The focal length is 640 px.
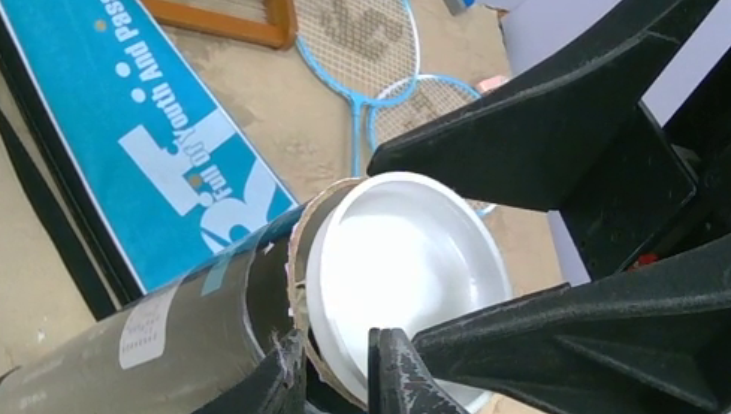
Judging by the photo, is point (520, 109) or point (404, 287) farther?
point (520, 109)

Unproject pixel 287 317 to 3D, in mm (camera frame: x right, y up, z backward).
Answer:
(-19, -27, -154)

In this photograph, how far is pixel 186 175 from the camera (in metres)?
0.576

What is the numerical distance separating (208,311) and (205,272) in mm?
18

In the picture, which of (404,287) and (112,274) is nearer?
(404,287)

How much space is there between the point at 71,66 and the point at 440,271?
0.447 metres

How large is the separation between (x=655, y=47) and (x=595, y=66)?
0.018 m

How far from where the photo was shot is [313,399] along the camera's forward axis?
158mm

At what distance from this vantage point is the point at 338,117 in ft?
2.435

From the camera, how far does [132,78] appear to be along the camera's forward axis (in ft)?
1.826

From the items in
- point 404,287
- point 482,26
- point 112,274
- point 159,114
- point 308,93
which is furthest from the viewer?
point 482,26

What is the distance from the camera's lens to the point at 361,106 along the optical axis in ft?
2.510

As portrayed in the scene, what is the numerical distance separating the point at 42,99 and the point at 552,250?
27.31 inches

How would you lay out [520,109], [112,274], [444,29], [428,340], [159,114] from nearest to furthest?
[428,340]
[520,109]
[112,274]
[159,114]
[444,29]

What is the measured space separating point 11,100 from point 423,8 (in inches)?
23.10

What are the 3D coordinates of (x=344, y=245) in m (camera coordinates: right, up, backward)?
(-0.005, -0.010, -0.168)

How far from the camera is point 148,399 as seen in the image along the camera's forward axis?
228 mm

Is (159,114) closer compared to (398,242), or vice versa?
(398,242)

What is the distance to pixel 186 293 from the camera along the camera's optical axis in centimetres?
20.5

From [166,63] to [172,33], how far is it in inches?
2.87

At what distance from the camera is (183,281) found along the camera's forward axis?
0.219m

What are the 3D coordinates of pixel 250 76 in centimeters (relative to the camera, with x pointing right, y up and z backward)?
(-11.9, 13.4, -67.8)

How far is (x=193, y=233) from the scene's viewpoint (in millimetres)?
568
